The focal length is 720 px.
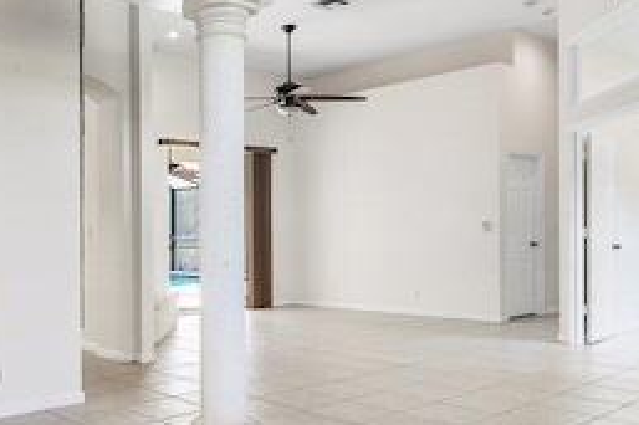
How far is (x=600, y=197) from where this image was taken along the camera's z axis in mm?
7803

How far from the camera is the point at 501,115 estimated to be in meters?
9.32

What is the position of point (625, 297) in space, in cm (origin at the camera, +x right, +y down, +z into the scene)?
(334, 95, 895)

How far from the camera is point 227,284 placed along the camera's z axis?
3.95m

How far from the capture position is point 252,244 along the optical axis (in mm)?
10752

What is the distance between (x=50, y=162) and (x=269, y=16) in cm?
423

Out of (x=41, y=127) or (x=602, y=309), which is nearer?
(x=41, y=127)

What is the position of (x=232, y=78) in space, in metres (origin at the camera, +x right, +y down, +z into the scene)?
(-0.51, -0.75, 4.00)

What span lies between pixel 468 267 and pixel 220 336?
611 cm

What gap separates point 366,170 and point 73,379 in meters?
6.44

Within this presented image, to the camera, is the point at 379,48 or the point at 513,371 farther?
the point at 379,48

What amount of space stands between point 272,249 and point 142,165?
4.87 meters

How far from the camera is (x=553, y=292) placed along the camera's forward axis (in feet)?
34.4

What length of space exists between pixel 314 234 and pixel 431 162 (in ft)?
7.15

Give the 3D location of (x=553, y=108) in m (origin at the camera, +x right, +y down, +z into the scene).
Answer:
(3.00, -1.40, 10.36)

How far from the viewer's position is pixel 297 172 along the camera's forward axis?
1126cm

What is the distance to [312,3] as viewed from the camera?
7845 mm

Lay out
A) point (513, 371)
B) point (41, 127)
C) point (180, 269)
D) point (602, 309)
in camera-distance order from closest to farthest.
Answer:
point (41, 127) < point (513, 371) < point (602, 309) < point (180, 269)

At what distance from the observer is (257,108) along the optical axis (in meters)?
10.4

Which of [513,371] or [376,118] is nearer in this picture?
[513,371]

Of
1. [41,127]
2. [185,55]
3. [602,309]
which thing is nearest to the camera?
[41,127]

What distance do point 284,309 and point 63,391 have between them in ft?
19.7

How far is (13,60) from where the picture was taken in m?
4.37
